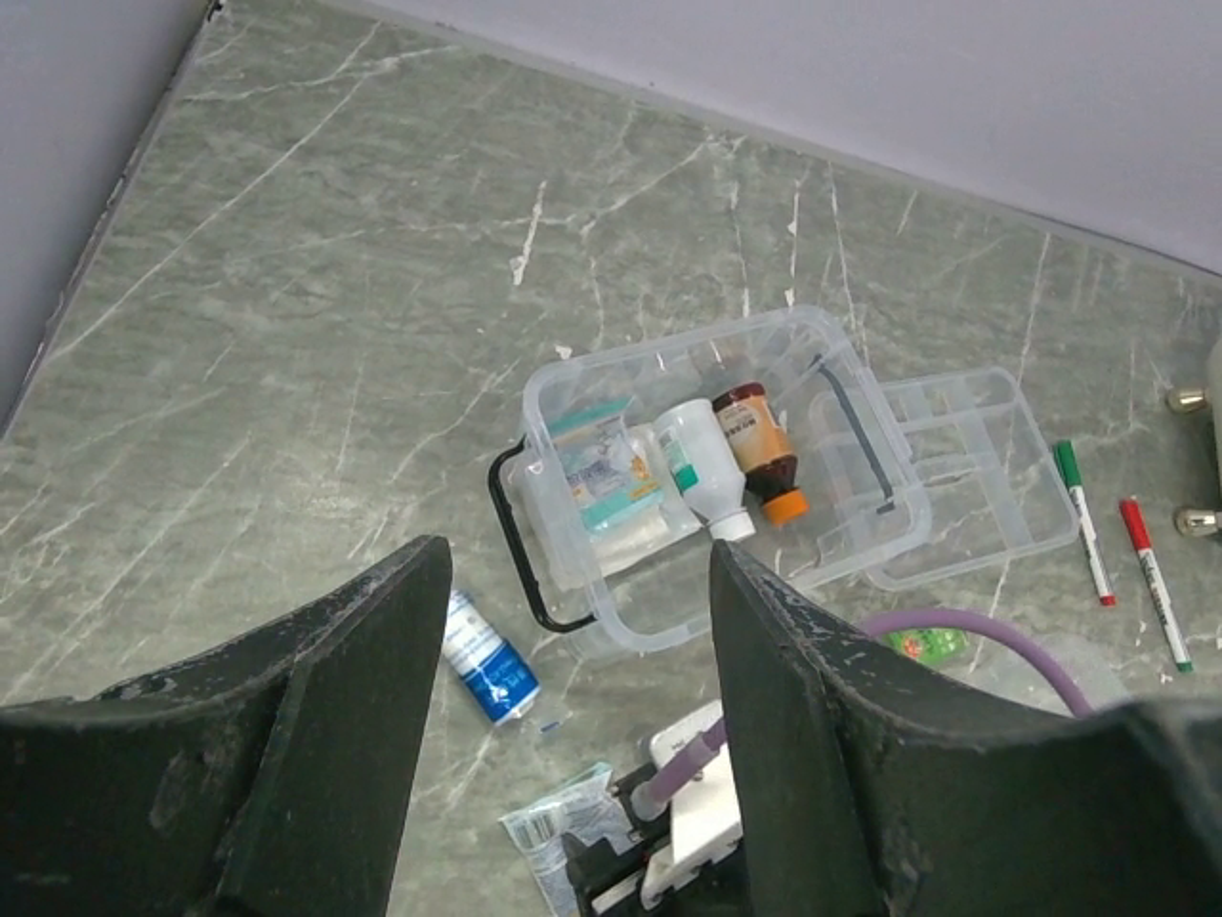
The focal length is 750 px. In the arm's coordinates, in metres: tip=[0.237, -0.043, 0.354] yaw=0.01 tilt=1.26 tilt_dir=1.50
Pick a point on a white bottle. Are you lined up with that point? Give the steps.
White bottle: pixel (707, 472)
Where the gripper would land if it went straight down: (475, 691)
Error right in the picture ≈ 0.143 m
Error up in the picture ≈ 0.146 m
Picture right, in the arm's axes = (cos(yaw), sin(yaw)) = (cos(0.01), sin(0.01)) = (1.000, 0.010)
Picture up, in the arm's axes = (-sin(yaw), cos(yaw)) = (-0.010, 1.000)
Move = error right × picture right + error up × picture up = 0.143 × (1.000, 0.010) + 0.146 × (-0.010, 1.000) = (0.142, 0.147) m
Target = tip + move = (0.237, -0.043) + (0.142, 0.147) = (0.379, 0.104) m
Length of the move = √(0.142² + 0.147²) = 0.204 m
Lined up (within 0.02 m)? 0.204 ≥ 0.02, so no
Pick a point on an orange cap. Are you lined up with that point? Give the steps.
Orange cap: pixel (791, 505)
Where the gripper would land if it went straight down: (475, 691)
Error right in the picture ≈ 0.208 m
Error up in the picture ≈ 0.131 m
Picture right, in the arm's axes = (cos(yaw), sin(yaw)) = (cos(0.01), sin(0.01)) = (1.000, 0.010)
Picture up, in the arm's axes = (-sin(yaw), cos(yaw)) = (-0.010, 1.000)
Move = error right × picture right + error up × picture up = 0.208 × (1.000, 0.010) + 0.131 × (-0.010, 1.000) = (0.207, 0.133) m
Target = tip + move = (0.237, -0.043) + (0.207, 0.133) = (0.444, 0.090) m
Length of the move = √(0.207² + 0.133²) = 0.246 m
Lined up (within 0.02 m)? 0.246 ≥ 0.02, so no
